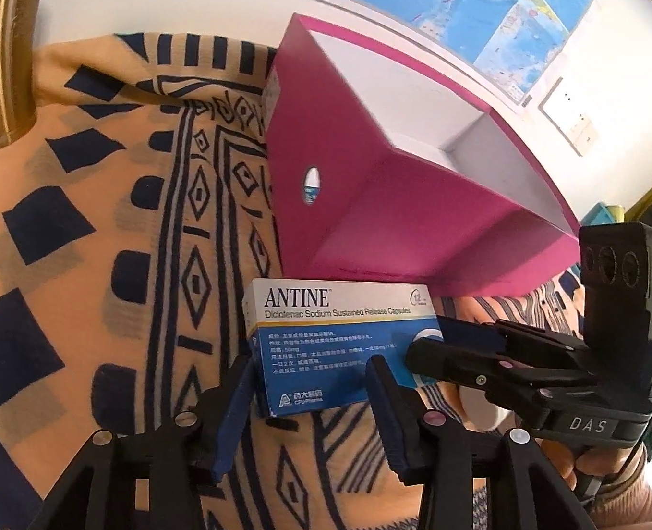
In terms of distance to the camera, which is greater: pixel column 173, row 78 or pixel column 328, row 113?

As for pixel column 173, row 78 and pixel column 328, row 113, the farther away is pixel column 173, row 78.

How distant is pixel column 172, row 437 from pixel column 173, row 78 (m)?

Going straight from pixel column 173, row 78 to pixel column 172, row 437 covers 0.301 m.

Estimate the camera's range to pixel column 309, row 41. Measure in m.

Pixel column 309, row 41 is at a depth of 0.155 m.

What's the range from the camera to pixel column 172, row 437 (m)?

Pixel column 172, row 437 lies at roughly 0.060 m from the camera.

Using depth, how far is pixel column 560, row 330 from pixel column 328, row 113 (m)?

Pixel column 560, row 330 and pixel column 328, row 113 sit about 0.379 m from each other.

